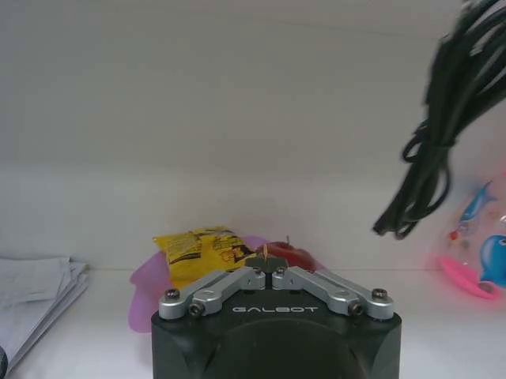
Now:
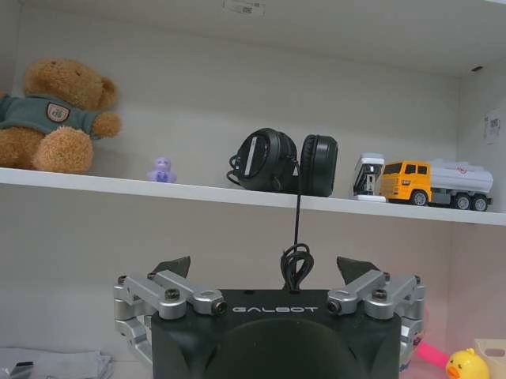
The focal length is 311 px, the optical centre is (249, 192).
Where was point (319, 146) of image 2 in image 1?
out of view
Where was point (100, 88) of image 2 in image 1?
out of view
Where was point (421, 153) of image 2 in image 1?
out of view
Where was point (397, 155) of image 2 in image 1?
out of view
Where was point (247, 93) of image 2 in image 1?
out of view
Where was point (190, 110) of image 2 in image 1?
out of view
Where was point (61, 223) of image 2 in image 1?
out of view
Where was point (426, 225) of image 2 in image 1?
out of view
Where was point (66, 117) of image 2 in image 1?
out of view
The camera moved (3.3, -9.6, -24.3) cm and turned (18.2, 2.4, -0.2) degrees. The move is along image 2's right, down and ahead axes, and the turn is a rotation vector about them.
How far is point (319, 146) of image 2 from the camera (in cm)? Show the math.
Same point in image 1: out of view, so can't triangulate
Depth by eye ≈ 44.7 cm
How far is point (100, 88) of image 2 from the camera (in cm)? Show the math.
Same point in image 1: out of view, so can't triangulate
Depth by eye ≈ 55.4 cm
